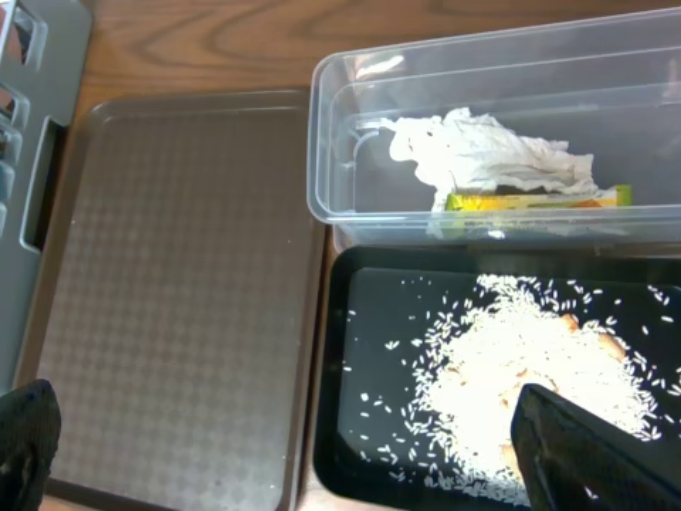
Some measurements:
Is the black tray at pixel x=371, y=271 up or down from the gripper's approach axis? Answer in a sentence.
Move down.
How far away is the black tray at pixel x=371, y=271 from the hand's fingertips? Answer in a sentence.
It measures 312 mm.
